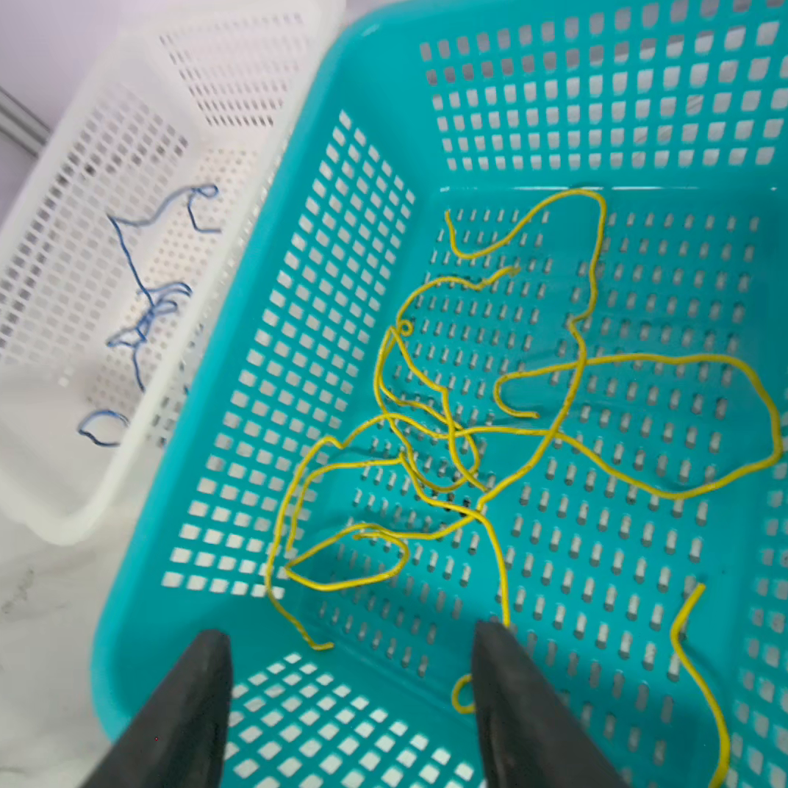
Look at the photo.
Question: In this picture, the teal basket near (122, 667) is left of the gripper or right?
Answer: left

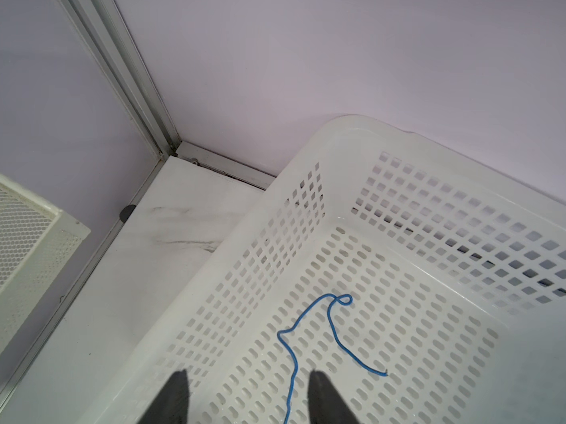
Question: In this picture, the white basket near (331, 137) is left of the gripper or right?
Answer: right

